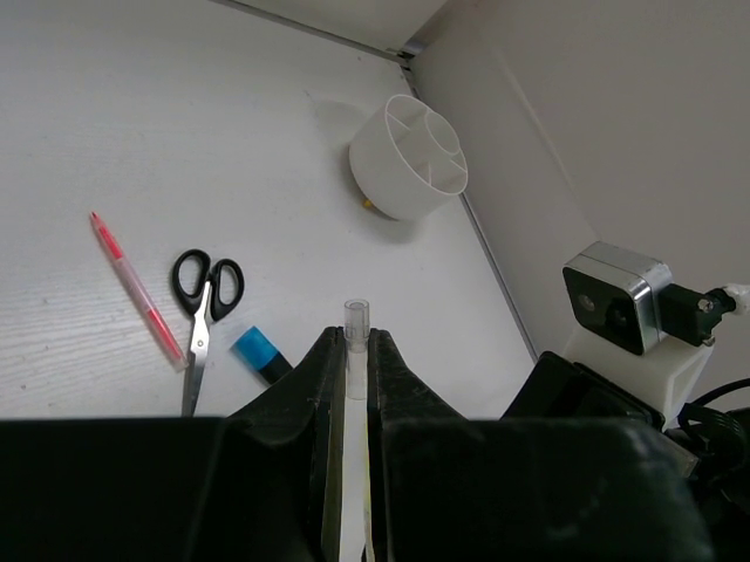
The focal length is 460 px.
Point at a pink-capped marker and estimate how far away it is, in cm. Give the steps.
Position in the image: (125, 274)
Endpoints: (90, 213), (183, 369)
Size in pixels = √((183 − 90)² + (369 − 213)²) = 182 px
Physical size ≈ 14.7 cm
Distance from the camera = focal length × physical size ÷ size in pixels = 460 × 14.7 ÷ 182 = 37.2 cm
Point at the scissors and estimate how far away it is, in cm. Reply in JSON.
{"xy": [206, 292], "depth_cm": 40.0}
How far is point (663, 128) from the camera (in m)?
0.63
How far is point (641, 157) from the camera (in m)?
0.66
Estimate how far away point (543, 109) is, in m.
0.75
